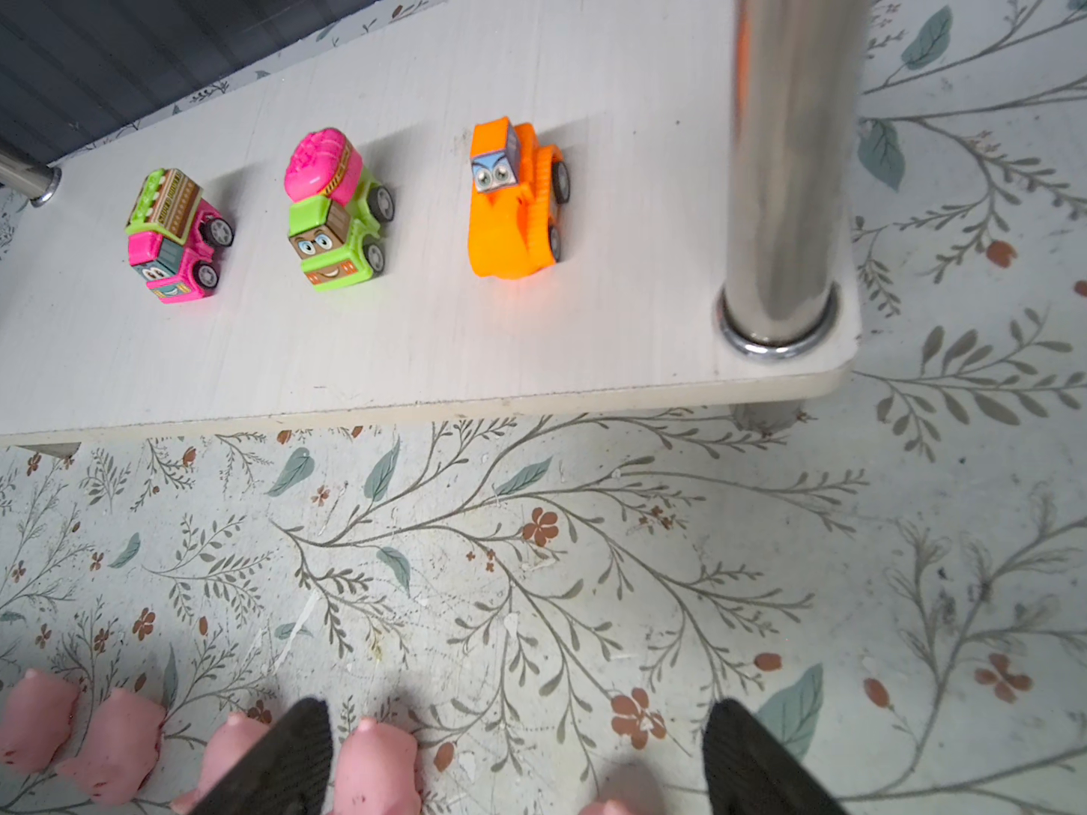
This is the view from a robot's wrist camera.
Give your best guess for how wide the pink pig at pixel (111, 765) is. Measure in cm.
3.5 cm

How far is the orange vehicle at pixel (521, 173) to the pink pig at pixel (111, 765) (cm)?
30.6 cm

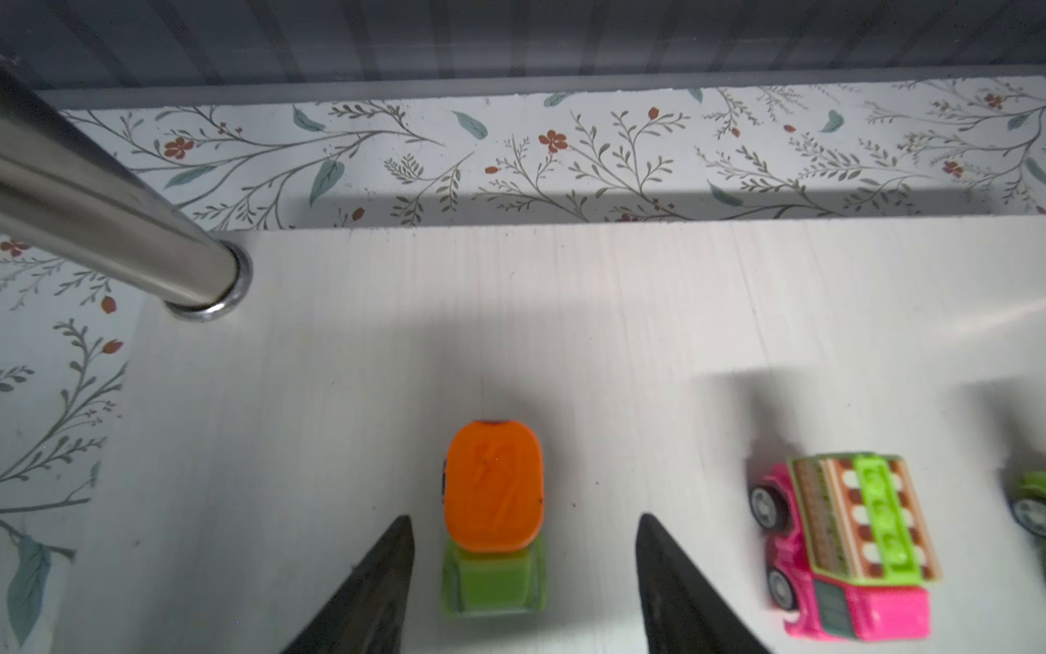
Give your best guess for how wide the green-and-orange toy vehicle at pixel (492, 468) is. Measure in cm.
2.4 cm

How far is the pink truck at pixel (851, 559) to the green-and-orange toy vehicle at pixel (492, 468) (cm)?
9.5 cm

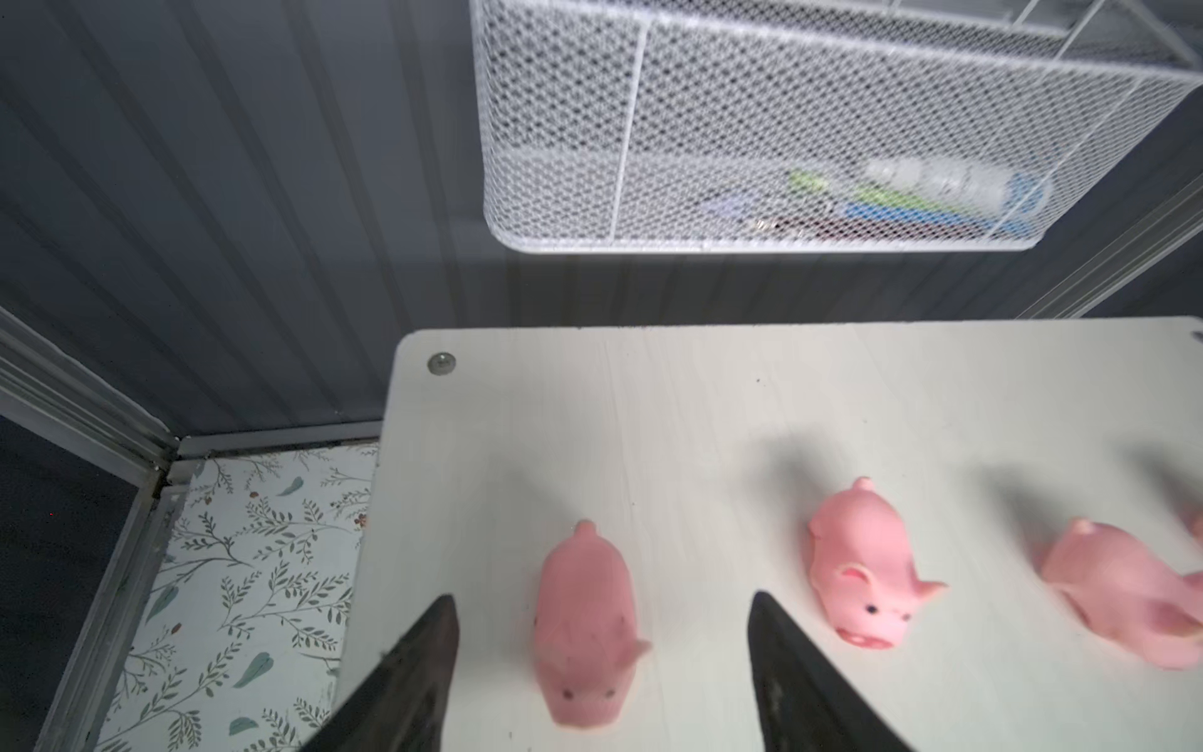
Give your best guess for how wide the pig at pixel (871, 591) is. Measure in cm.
3.5 cm

